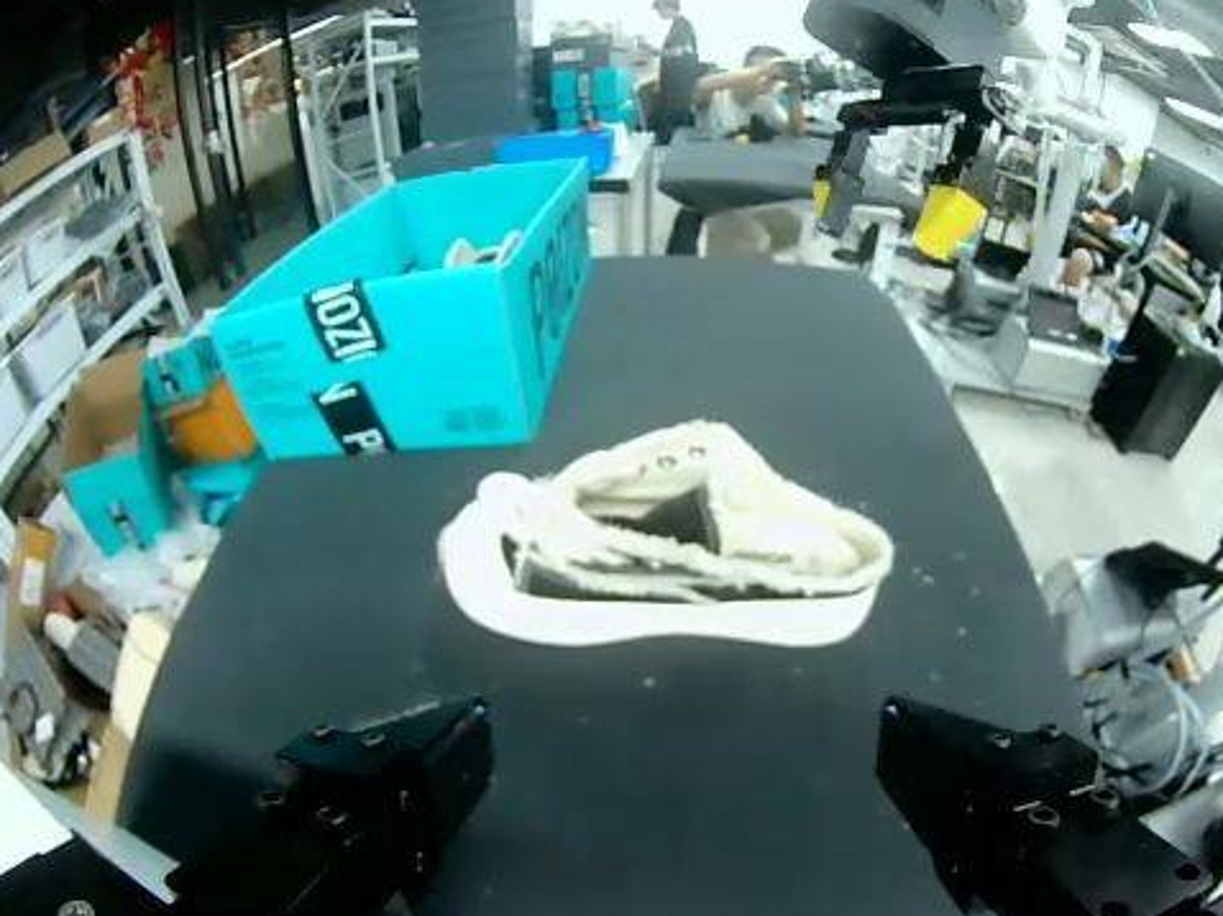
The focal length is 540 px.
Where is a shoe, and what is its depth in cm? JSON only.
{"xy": [592, 569], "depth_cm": 27.5}
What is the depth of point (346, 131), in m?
2.25
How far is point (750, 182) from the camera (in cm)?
108.1
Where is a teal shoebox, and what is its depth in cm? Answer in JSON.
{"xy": [356, 349], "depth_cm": 33.9}
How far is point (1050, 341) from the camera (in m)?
1.57
